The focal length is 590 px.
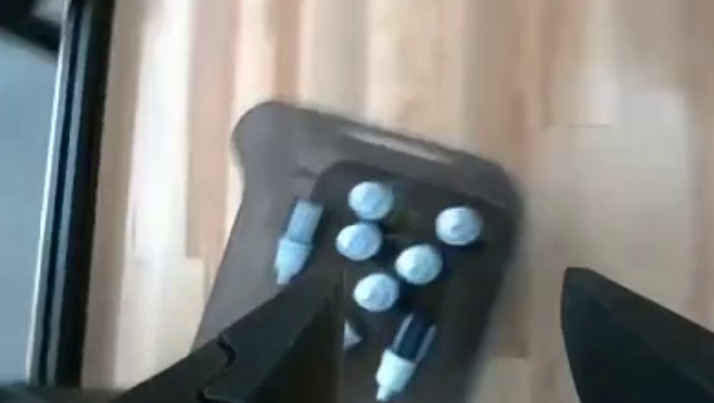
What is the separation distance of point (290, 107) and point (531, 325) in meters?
0.187

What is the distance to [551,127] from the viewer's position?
30.4 centimetres

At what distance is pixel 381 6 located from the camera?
1.145ft

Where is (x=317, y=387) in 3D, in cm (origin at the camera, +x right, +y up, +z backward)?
(-0.5, -2.6, -8.3)

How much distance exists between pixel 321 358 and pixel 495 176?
0.242 m

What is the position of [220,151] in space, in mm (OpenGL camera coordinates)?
(-83, 31, -374)

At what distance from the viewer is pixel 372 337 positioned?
0.316 metres

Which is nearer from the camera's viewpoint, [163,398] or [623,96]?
[163,398]

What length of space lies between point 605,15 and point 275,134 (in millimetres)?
198

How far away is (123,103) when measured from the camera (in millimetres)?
406

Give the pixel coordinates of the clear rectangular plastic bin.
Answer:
[266,160]

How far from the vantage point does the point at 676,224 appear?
0.276 meters

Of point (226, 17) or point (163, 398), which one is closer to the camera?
point (163, 398)

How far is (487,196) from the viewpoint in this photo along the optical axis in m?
0.311

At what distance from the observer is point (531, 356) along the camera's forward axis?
0.960 feet

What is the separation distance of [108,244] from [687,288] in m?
0.339

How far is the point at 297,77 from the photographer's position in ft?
1.188

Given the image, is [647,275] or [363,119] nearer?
[647,275]
